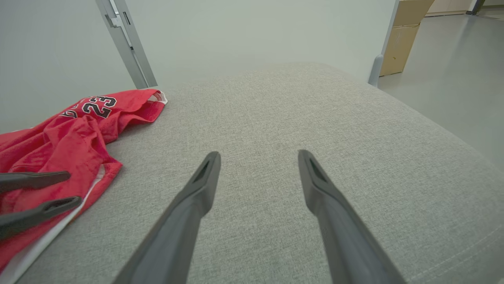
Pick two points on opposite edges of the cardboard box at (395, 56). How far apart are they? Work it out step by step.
Real span ~ 32.0 cm
Edges: (389, 74), (406, 26)
Span in pixels = sqrt((406 - 389)**2 + (74 - 26)**2) = 51 px
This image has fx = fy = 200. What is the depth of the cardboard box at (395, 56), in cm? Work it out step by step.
Depth = focal length * real span / span in pixels = 200 * 32.0 / 51 = 125.5 cm
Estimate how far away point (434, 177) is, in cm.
20.5
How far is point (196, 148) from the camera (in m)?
0.247
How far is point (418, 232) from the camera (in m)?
0.166
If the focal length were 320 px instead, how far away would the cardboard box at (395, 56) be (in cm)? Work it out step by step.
Depth = focal length * real span / span in pixels = 320 * 32.0 / 51 = 200.8 cm
